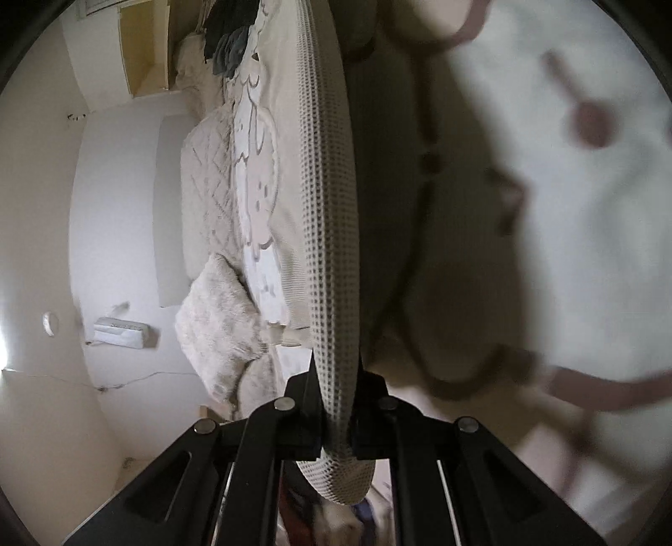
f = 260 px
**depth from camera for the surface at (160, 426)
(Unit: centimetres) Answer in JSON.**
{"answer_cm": 103.3}

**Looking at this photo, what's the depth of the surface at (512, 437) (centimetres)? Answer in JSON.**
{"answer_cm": 8.3}

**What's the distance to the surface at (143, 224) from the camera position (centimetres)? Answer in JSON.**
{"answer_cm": 105.4}

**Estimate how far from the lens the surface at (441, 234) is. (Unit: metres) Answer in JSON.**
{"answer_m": 0.117}

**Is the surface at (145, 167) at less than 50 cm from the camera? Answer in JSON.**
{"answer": false}

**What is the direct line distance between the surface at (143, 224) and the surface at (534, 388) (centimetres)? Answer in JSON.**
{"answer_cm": 150.1}

